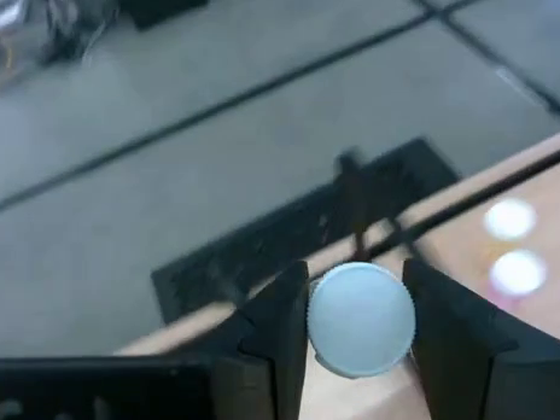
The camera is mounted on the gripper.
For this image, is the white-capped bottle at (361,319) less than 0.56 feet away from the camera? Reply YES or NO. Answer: YES
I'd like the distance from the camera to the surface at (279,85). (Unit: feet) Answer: 6.2 feet.
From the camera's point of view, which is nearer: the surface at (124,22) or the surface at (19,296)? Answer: the surface at (19,296)
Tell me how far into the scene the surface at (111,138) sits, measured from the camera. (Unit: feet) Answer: I'd say 6.4 feet.
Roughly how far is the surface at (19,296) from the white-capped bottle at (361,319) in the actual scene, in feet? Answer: Around 5.9 feet.
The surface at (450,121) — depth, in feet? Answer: That's 5.0 feet.
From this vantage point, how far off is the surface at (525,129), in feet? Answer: That's 4.6 feet.
